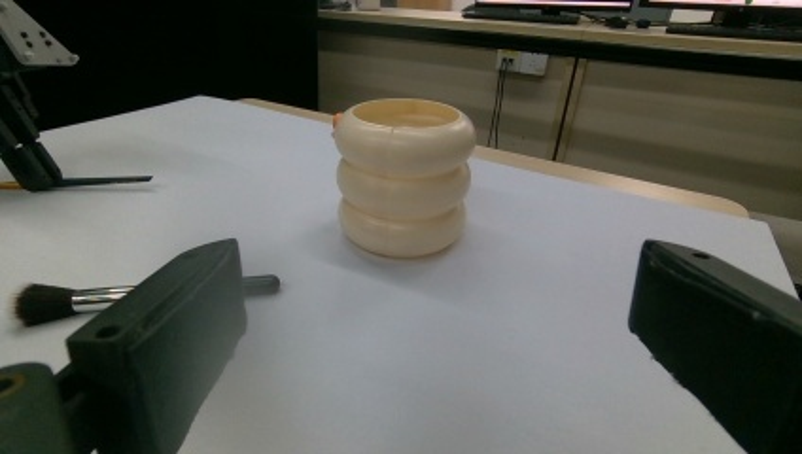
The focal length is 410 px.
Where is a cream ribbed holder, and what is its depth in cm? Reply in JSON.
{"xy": [405, 139], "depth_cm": 26.1}
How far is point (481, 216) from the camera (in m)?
0.371
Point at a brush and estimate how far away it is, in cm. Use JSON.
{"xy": [46, 303], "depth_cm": 23.8}
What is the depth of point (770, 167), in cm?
125.1
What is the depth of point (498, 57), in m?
1.439
